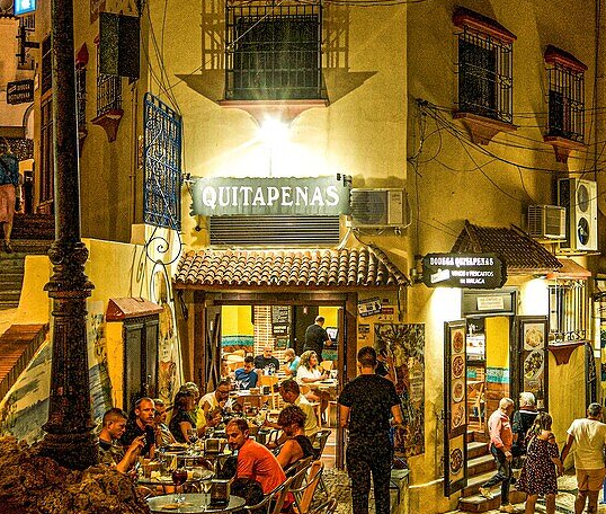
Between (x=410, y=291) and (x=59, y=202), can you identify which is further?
(x=410, y=291)

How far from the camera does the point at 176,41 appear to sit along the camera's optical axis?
16.1 metres

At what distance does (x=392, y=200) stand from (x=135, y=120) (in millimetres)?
4618

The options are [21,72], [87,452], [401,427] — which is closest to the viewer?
[87,452]

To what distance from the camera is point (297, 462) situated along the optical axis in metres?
8.91

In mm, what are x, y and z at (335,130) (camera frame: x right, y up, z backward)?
(524, 2119, -16047)

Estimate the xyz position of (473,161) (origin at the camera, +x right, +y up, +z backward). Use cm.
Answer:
(309, 175, -1779)

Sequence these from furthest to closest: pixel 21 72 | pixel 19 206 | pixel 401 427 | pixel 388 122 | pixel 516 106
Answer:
pixel 21 72, pixel 19 206, pixel 516 106, pixel 388 122, pixel 401 427

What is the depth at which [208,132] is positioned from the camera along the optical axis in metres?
16.2

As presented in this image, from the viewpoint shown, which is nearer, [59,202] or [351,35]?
[59,202]

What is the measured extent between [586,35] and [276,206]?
381 inches

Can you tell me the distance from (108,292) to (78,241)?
4.88 meters

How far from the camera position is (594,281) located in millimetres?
21989

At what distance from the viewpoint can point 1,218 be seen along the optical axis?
16637 mm

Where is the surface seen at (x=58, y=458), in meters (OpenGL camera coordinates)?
(-1.62, -1.33, -6.31)

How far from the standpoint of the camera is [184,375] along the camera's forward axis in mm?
15922

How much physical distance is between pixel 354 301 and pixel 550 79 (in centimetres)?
750

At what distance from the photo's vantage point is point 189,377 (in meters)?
16.0

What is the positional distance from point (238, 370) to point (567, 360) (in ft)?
25.3

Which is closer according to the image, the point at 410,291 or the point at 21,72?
the point at 410,291

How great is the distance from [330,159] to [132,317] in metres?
5.72

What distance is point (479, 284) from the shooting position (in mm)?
15908

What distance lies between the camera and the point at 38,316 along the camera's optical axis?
28.8ft
